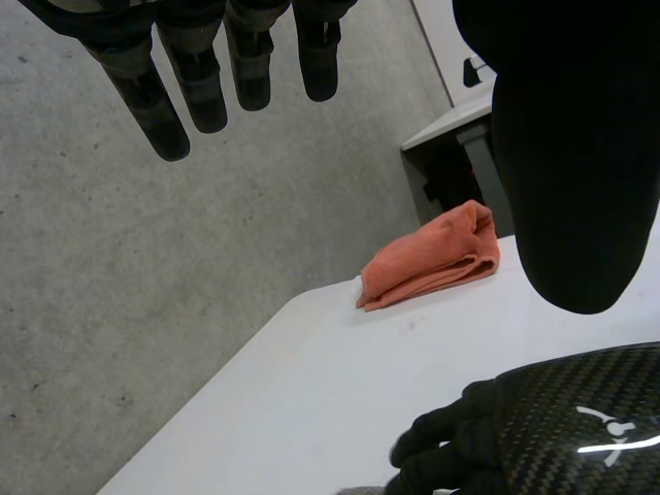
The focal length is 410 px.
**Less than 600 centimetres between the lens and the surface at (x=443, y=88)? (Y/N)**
Y

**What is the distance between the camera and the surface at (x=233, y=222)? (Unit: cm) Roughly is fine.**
About 87 centimetres

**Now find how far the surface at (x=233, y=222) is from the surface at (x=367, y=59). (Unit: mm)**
About 1144 millimetres

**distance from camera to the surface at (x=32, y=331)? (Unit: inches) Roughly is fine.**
About 21 inches

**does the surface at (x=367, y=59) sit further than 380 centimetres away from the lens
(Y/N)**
N

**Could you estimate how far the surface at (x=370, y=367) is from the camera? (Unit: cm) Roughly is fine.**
About 51 centimetres

